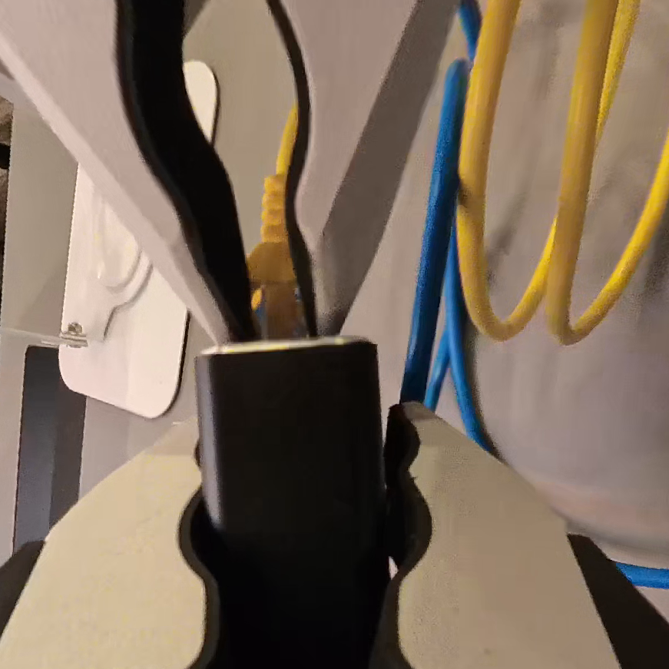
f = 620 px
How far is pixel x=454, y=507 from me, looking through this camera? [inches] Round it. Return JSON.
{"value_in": 4}

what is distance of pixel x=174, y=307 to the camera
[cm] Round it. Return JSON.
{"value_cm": 42}

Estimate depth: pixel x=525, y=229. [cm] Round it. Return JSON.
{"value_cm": 27}

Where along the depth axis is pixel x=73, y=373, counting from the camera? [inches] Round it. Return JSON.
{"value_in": 20}

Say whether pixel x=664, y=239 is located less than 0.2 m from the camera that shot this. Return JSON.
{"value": false}

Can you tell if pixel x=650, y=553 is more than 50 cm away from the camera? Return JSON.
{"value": false}

